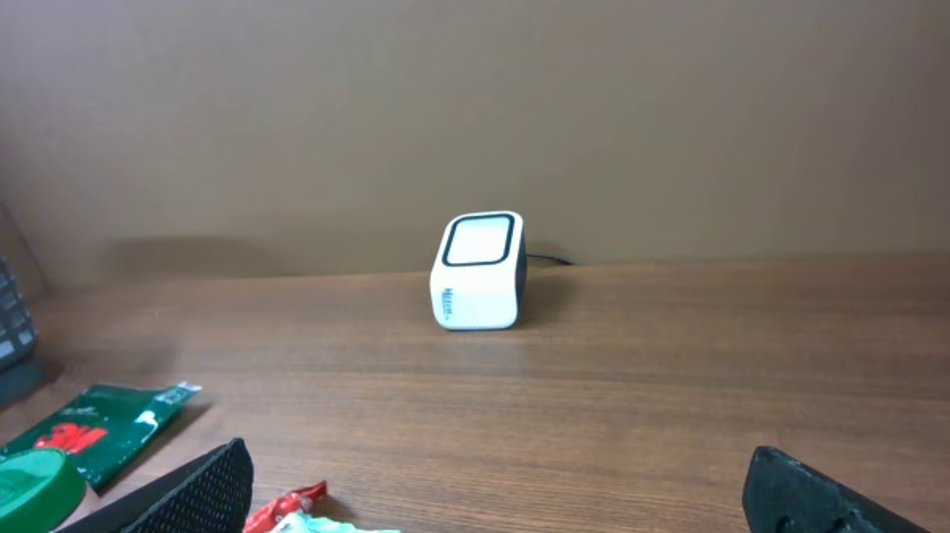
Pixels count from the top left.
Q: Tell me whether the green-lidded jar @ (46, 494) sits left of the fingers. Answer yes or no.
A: Yes.
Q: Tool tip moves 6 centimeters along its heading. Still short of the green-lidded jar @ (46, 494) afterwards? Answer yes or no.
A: Yes.
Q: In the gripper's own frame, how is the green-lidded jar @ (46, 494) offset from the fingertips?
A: Left by 24.8 centimeters, down by 15.0 centimeters, forward by 13.1 centimeters.
